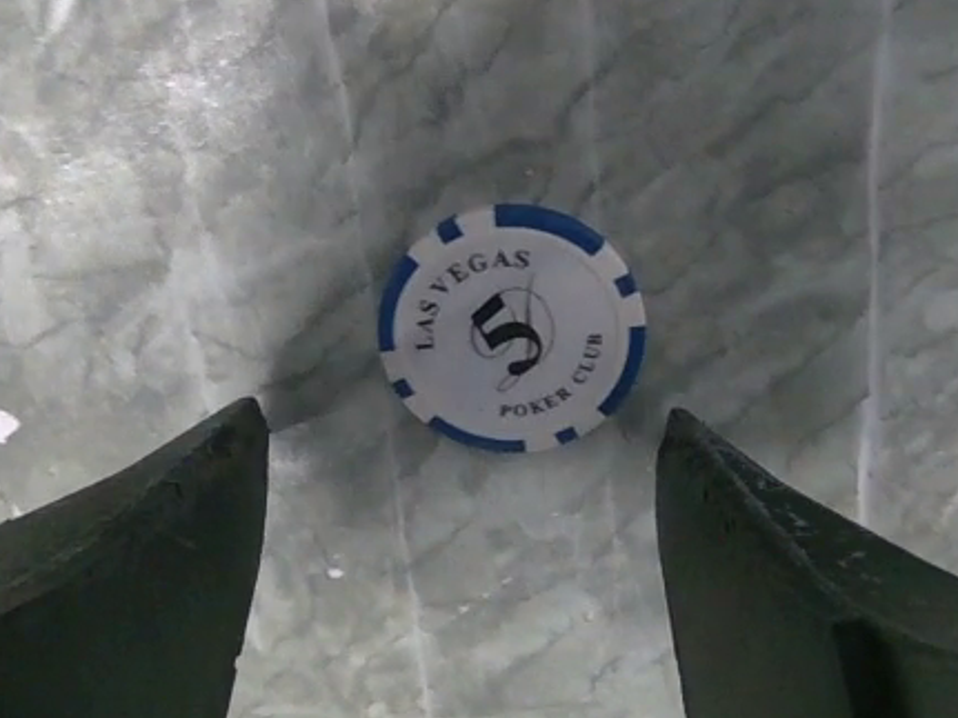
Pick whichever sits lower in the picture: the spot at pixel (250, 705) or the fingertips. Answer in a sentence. In the picture, the spot at pixel (250, 705) appears lower than the fingertips.
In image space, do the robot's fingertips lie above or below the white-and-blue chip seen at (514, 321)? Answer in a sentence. The robot's fingertips appear below the white-and-blue chip seen at (514, 321) in the picture.
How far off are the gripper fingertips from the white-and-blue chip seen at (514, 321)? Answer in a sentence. The Euclidean distance from the gripper fingertips to the white-and-blue chip seen at (514, 321) is 0.018 metres.
